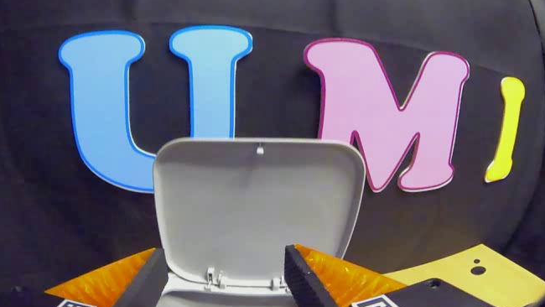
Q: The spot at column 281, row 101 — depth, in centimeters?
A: 41.6 centimeters
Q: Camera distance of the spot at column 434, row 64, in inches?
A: 16.1 inches
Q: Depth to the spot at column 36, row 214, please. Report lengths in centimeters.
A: 42.8 centimeters
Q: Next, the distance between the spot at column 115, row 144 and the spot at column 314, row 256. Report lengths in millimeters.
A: 386 millimeters
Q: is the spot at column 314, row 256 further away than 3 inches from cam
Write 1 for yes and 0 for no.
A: 1
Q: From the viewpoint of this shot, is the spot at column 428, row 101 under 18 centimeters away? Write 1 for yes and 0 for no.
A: 0
